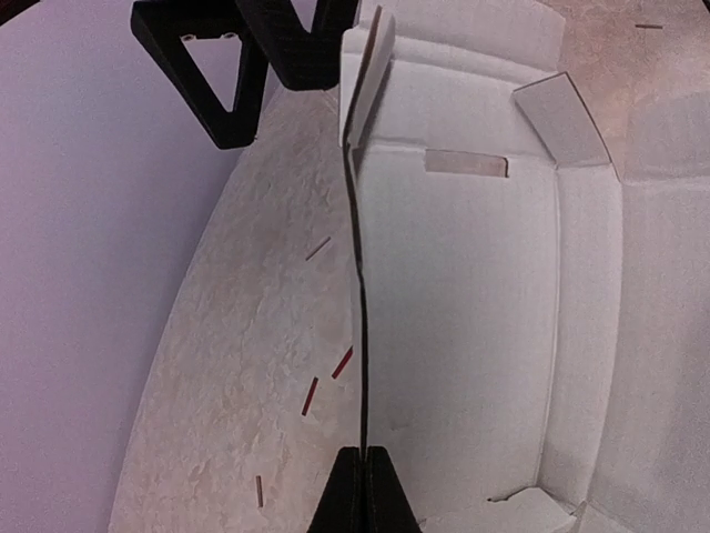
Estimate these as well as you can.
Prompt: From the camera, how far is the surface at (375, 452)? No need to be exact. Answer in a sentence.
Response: In this image, the depth of the surface at (375, 452) is roughly 9 centimetres.

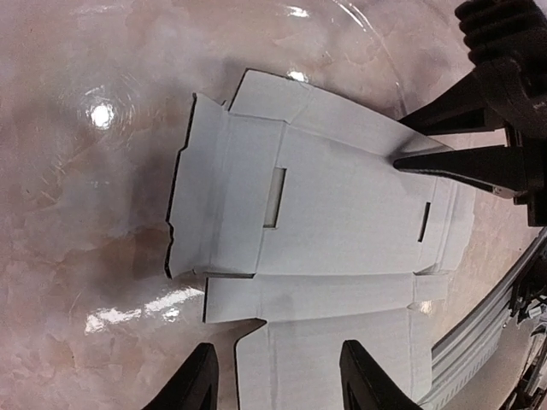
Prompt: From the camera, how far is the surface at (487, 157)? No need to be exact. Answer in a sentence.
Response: In this image, the depth of the surface at (487, 157) is roughly 12 centimetres.

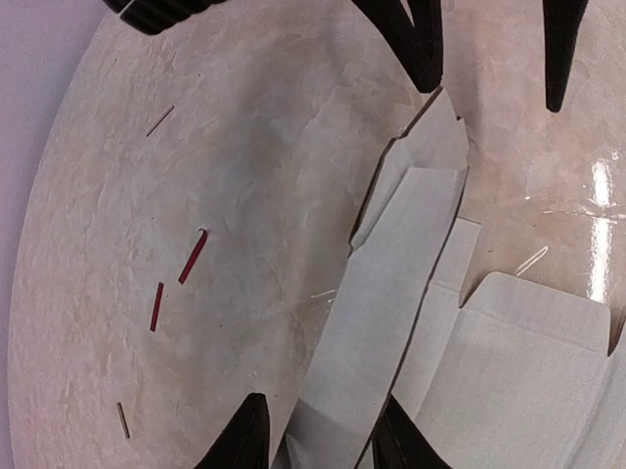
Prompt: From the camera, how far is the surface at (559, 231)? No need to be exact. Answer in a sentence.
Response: In this image, the depth of the surface at (559, 231) is roughly 14 centimetres.

